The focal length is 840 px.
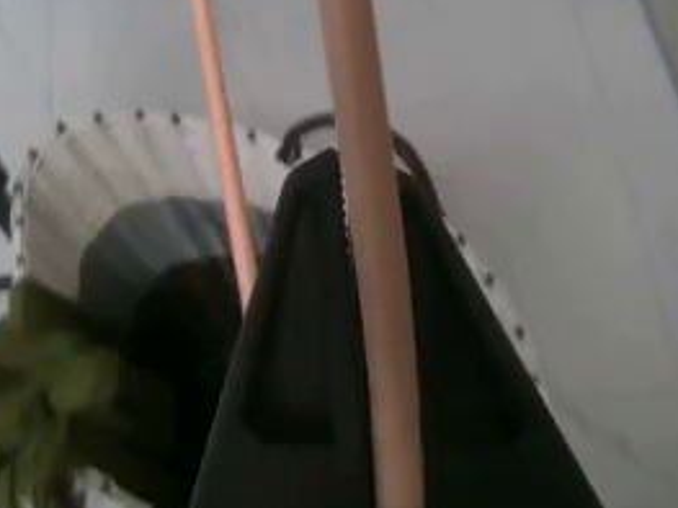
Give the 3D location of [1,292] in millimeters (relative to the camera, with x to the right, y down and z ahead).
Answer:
(-449, 52, 1085)

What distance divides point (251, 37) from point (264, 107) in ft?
0.38

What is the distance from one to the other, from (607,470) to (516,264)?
28.1 centimetres

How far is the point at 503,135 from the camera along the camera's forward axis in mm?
1206

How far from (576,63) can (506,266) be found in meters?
0.34

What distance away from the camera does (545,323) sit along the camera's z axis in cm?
113.1

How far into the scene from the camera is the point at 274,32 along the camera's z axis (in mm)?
1239

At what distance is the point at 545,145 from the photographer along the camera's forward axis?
47.43 inches

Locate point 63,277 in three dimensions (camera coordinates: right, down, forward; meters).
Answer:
(-0.249, 0.021, 0.740)

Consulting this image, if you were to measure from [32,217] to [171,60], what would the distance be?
590 mm

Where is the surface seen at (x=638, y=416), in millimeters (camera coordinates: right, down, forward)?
(377, 205, 1097)

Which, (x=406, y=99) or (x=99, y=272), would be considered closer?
(x=99, y=272)

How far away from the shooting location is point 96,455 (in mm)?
613

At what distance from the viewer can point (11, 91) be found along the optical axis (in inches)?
46.40

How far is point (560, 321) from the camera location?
1.13 metres

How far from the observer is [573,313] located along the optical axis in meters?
1.13

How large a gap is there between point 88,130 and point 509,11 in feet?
2.56

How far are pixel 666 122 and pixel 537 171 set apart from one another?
21.1 centimetres

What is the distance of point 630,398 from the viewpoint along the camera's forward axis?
3.618ft
